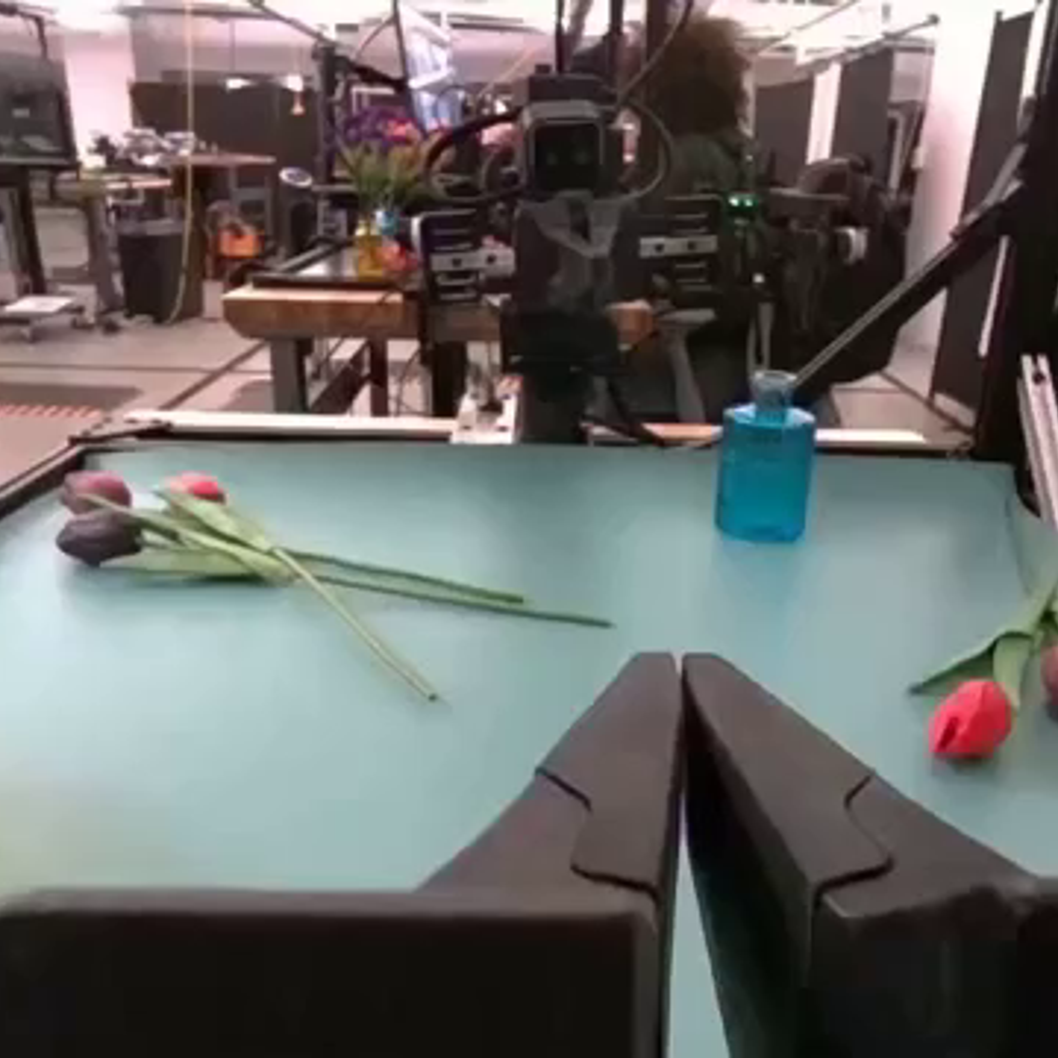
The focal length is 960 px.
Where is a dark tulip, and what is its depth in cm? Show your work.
Position in the image: (101, 530)
Edges: (57, 546), (135, 530)
Size in pixels = √((135 − 57)² + (546 − 530)²) = 80 px
Actual size ≈ 4.5 cm
Distance = focal length × actual size ÷ size in pixels = 960 × 4.5 ÷ 80 = 54.0 cm
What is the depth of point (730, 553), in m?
0.614
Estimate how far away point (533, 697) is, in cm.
44.4
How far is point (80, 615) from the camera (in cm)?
50.4
